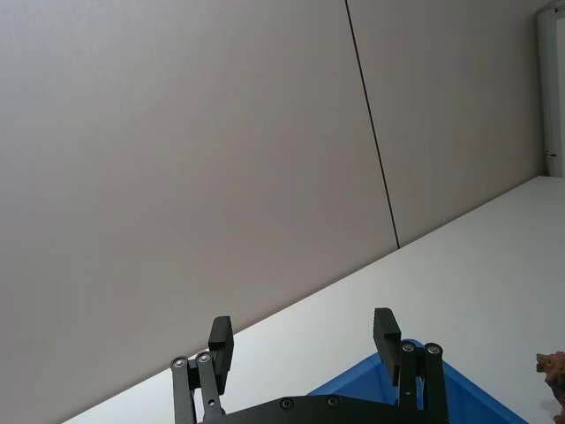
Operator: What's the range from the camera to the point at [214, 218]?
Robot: It's about 53.8cm away.
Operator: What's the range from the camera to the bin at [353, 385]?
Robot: It's about 33.6cm away.
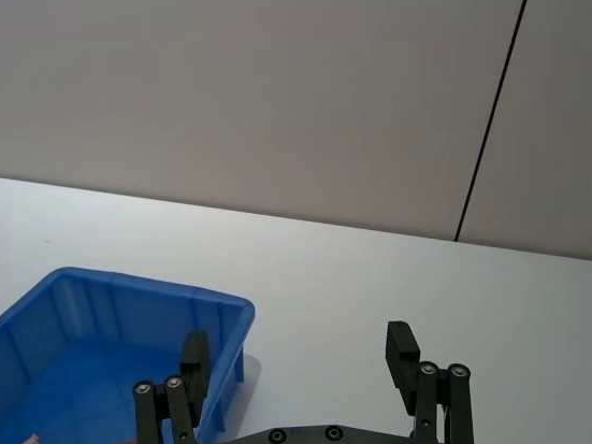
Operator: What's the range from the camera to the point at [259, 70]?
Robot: It's about 51.6cm away.
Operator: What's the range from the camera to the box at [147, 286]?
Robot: It's about 34.5cm away.
